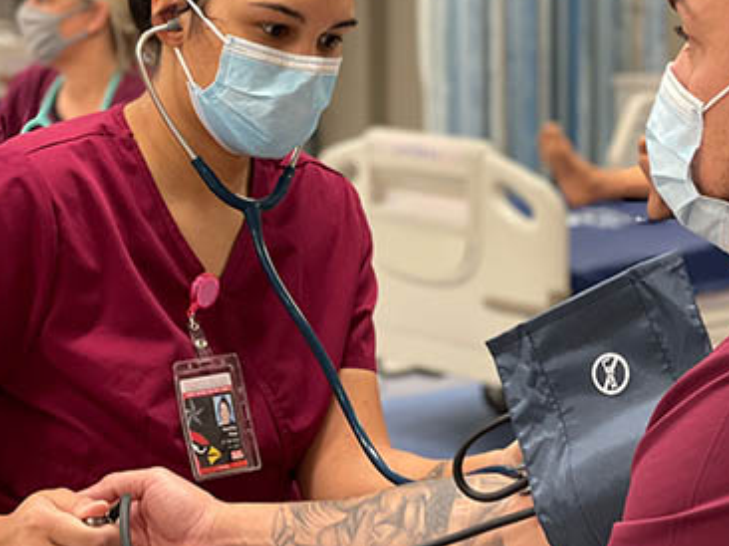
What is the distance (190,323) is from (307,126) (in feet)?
0.90

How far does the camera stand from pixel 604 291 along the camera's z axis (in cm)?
135

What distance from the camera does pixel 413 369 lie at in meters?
4.83

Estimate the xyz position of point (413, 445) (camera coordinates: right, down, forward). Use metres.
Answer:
(0.13, 0.45, 4.12)

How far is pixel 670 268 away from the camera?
1397 mm

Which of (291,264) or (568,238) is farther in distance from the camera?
(568,238)

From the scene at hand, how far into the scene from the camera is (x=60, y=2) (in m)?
3.70

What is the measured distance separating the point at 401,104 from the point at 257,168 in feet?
17.2

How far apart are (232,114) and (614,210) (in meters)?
2.78

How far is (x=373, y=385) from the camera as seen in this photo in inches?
71.8

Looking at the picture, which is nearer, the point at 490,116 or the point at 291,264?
the point at 291,264

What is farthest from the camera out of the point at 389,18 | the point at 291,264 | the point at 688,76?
the point at 389,18

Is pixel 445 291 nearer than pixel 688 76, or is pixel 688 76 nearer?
pixel 688 76

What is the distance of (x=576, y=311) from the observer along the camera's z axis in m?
1.34

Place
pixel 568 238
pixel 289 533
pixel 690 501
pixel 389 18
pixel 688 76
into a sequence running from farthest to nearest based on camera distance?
pixel 389 18 → pixel 568 238 → pixel 289 533 → pixel 688 76 → pixel 690 501

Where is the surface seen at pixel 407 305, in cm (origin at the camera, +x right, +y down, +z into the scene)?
(11, 8, 401)

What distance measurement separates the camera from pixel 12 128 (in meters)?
3.19

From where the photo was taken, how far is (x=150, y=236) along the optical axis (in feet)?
5.43

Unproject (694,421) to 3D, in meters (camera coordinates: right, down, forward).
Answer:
(0.21, 0.10, 1.01)

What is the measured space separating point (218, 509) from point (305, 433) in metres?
0.23

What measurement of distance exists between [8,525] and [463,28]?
13.7 ft

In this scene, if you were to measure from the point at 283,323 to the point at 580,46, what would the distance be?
4.16 metres

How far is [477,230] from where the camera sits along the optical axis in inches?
149
